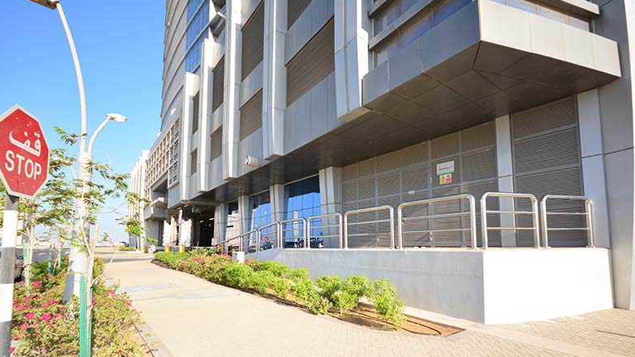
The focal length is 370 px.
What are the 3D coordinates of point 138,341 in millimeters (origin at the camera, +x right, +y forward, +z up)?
(-3030, 6191, -2753)

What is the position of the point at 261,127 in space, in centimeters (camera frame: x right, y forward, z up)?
(-289, 1880, 264)

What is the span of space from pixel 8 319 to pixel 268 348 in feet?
11.4

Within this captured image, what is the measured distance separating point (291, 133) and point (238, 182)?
7.81 m

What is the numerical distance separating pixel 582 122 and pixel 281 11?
1300 centimetres

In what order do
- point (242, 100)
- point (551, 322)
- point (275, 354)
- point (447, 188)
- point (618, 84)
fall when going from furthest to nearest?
point (242, 100) → point (447, 188) → point (618, 84) → point (551, 322) → point (275, 354)

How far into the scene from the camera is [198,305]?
923 cm

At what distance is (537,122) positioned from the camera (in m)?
10.0

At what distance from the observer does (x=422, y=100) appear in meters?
9.91

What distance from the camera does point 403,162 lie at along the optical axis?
14290 millimetres

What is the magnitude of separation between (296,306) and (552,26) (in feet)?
27.6

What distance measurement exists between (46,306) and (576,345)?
341 inches

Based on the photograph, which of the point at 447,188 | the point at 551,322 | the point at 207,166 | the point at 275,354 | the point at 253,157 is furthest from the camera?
the point at 207,166

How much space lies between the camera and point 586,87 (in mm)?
8670

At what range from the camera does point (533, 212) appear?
762 cm

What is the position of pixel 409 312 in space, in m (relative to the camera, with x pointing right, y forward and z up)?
(1.92, 7.69, -2.82)

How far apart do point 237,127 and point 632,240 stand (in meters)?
18.2

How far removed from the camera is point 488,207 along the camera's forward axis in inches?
438

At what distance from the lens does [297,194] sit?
21105 mm

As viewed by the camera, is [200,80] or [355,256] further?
[200,80]

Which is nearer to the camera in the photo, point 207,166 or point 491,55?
point 491,55

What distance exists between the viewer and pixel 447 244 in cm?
1211

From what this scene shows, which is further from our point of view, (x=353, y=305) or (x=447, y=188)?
(x=447, y=188)
